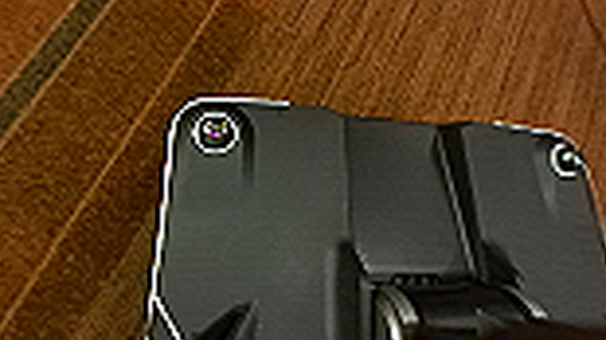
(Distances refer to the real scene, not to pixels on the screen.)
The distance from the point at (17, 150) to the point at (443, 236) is 74 cm.
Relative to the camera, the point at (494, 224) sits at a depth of 50 cm.
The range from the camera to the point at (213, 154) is 44 cm.
